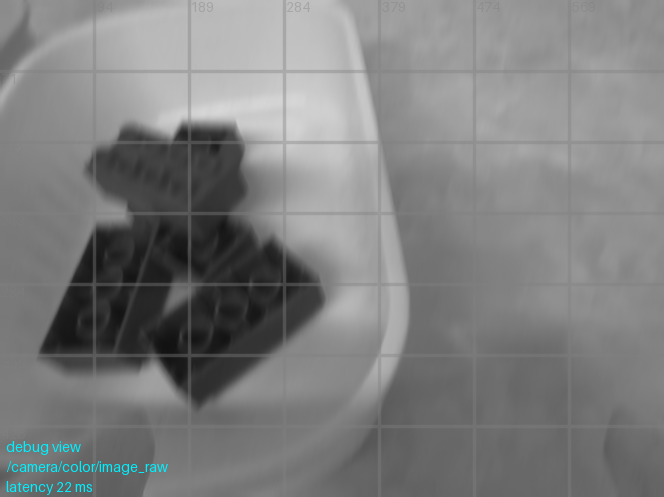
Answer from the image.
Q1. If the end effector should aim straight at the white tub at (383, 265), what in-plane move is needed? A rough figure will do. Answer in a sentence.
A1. You'd go 0 cm to the right and 1 cm up.

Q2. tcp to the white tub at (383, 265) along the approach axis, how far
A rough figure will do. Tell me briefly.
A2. Estimated 6 cm.

